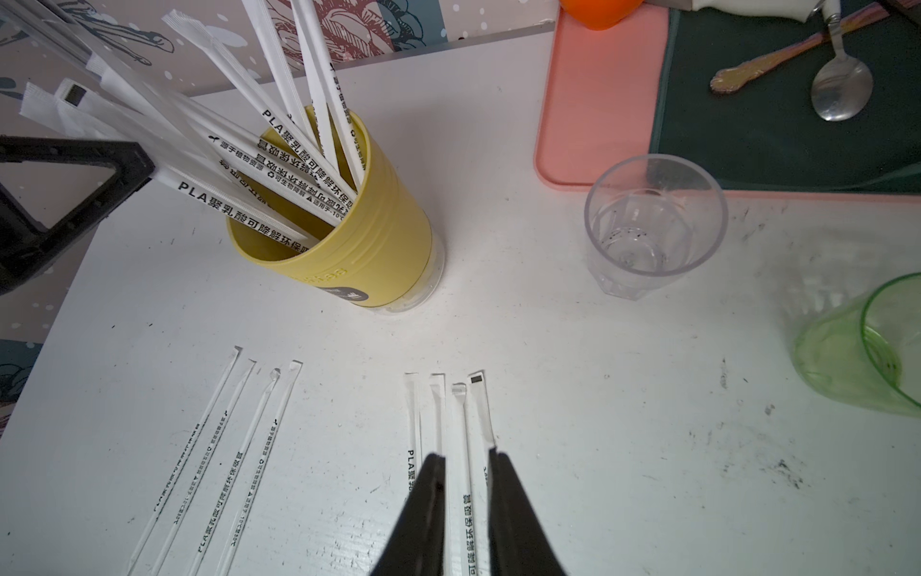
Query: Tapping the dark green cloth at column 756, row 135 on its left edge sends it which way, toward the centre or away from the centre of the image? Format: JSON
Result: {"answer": "away from the centre"}
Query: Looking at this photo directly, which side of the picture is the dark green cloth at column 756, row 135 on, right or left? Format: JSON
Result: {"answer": "right"}
